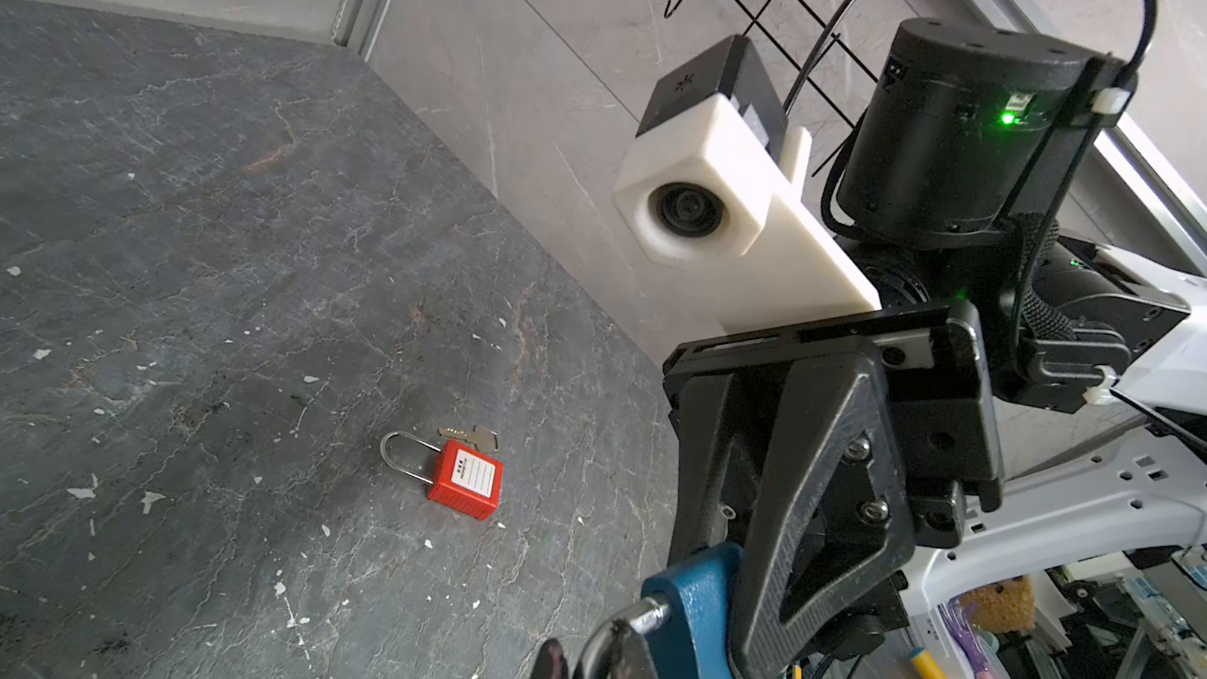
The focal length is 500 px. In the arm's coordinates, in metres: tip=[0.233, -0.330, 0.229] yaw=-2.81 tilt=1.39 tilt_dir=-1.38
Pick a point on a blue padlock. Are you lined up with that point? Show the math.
Blue padlock: pixel (693, 660)
Where the gripper would land if lowered straight down: (590, 677)
Error right in the image ≈ 0.025 m
Error up in the image ≈ 0.007 m
Image right, in the arm's axes = (cos(yaw), sin(yaw)) = (cos(-2.81), sin(-2.81)) = (-0.946, -0.326)
Image up, in the arm's axes = (-sin(yaw), cos(yaw)) = (0.326, -0.946)
Move = error right × image right + error up × image up = 0.025 × (-0.946, -0.326) + 0.007 × (0.326, -0.946) = (-0.021, -0.015) m
Target = tip + move = (0.233, -0.330) + (-0.021, -0.015) = (0.212, -0.345) m
Distance to move = √((-0.021)² + (-0.015)²) = 0.026 m
Lined up (within 0.02 m)? 0.026 ≥ 0.02, so no
